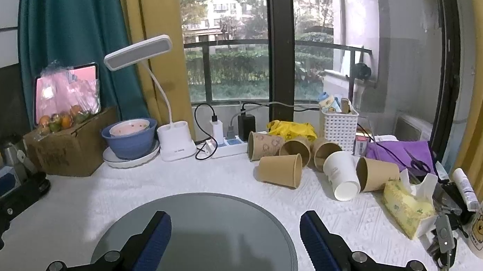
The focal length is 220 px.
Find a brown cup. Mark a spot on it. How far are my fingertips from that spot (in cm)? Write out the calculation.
Where the fingertips would meet: at (237, 214), depth ≈ 12.9 cm
Brown cup: at (283, 170), depth ≈ 41.0 cm
Forward = object depth - fingertip depth = 41.0 - 12.9 = 28.1 cm
Right of the fingertips ≈ 9.2 cm
Down from the fingertips ≈ -0.7 cm
Straight-line distance = √(forward² + right² + down²) = √(28.1² + 9.2² + (-0.7)²) = 29.6 cm
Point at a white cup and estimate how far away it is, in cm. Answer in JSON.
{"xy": [340, 169], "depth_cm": 37.2}
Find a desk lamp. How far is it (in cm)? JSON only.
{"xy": [175, 139], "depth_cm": 58.5}
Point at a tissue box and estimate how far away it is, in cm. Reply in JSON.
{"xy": [415, 217], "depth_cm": 23.9}
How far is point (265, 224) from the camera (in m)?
0.340
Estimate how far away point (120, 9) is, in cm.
40.7
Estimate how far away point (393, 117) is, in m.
1.641
